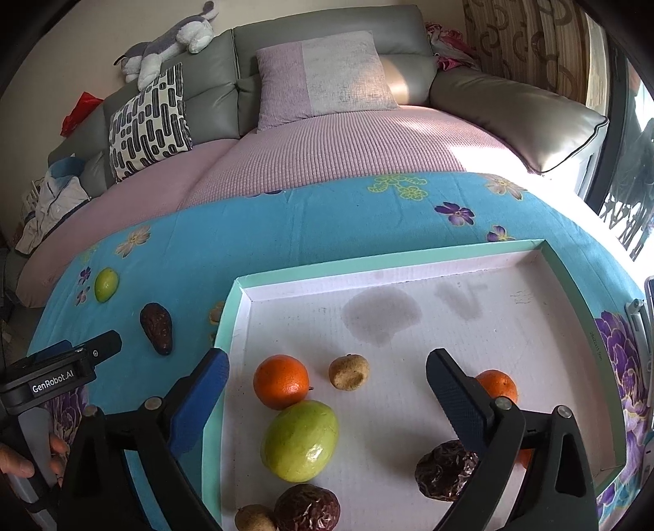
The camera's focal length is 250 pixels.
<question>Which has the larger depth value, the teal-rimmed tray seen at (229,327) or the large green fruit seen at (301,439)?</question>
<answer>The teal-rimmed tray is the farther one.</answer>
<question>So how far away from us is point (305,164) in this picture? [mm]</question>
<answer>I'd estimate 392mm.</answer>
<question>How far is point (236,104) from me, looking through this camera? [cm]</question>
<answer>Approximately 73.2cm.</answer>
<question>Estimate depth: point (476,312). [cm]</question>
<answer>Close to 17.2cm.</answer>
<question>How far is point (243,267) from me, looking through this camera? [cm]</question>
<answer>I'd estimate 25.1cm.</answer>
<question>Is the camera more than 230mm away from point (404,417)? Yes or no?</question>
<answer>No.</answer>
